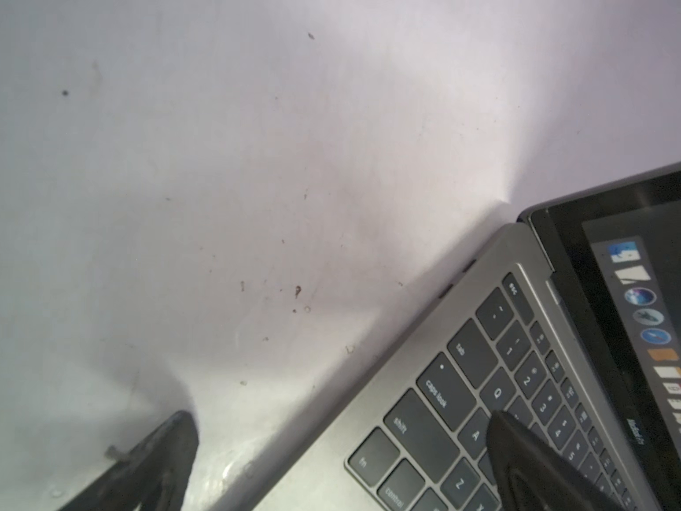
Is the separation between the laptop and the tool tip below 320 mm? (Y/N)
Y
